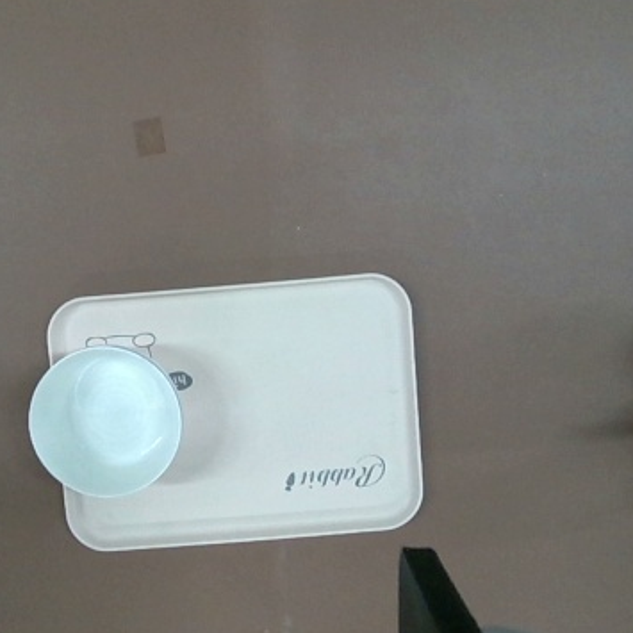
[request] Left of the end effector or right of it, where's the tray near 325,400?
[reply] right
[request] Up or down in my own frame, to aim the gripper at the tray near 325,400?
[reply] down
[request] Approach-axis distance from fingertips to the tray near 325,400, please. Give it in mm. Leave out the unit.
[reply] 421
